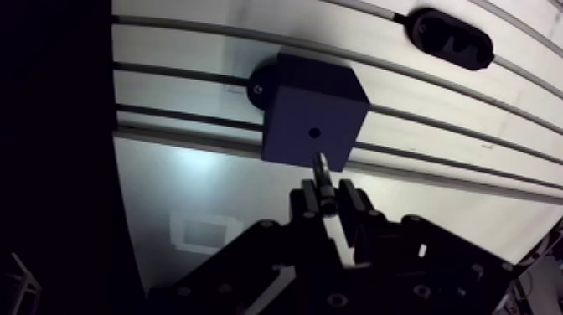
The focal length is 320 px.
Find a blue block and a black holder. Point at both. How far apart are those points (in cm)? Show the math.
Blue block: pixel (314, 109), depth ≈ 24.7 cm
Black holder: pixel (448, 39), depth ≈ 23.5 cm
Gap in the image plane ≈ 13.8 cm
Depth gap = 24.7 - 23.5 = 1.2 cm
Straight-line distance = √(gap in the image plane² + depth gap²) = √(13.8² + 1.2²) = 13.9 cm
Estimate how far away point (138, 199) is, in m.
0.396
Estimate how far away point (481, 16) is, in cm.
24.9
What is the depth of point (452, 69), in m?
0.291
